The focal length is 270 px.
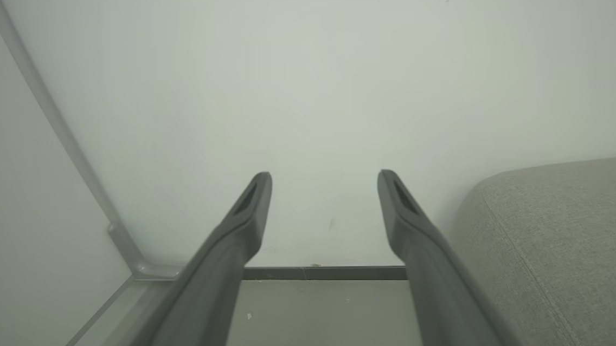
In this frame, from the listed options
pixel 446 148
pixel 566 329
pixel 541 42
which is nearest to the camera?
pixel 566 329

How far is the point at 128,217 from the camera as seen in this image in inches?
29.66

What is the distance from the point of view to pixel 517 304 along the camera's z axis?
27.7 centimetres

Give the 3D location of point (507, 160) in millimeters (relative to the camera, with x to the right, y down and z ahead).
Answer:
(359, -23, 472)

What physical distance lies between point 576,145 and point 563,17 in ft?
0.694

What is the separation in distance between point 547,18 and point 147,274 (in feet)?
3.381

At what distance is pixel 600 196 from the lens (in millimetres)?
302

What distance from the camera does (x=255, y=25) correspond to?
448mm

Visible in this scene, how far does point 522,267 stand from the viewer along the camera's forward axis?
28.6 centimetres

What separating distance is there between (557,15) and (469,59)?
0.123 m

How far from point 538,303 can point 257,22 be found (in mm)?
528

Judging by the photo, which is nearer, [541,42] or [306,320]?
[541,42]

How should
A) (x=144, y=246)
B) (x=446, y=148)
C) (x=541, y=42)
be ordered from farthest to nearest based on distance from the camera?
1. (x=144, y=246)
2. (x=446, y=148)
3. (x=541, y=42)

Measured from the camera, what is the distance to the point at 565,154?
1.459ft

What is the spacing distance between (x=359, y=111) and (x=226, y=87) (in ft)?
0.843

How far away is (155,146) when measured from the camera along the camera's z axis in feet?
2.027

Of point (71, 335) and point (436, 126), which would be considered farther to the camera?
point (71, 335)

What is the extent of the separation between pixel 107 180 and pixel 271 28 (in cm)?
59.1

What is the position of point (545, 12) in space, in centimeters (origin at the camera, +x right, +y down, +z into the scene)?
(33.6, -22.7, 35.6)

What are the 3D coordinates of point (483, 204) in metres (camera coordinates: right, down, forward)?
(0.258, 0.047, 0.389)

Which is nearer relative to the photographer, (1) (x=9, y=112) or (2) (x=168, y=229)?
(1) (x=9, y=112)

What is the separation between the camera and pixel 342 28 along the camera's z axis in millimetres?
424

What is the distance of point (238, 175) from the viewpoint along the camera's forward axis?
61.2 centimetres
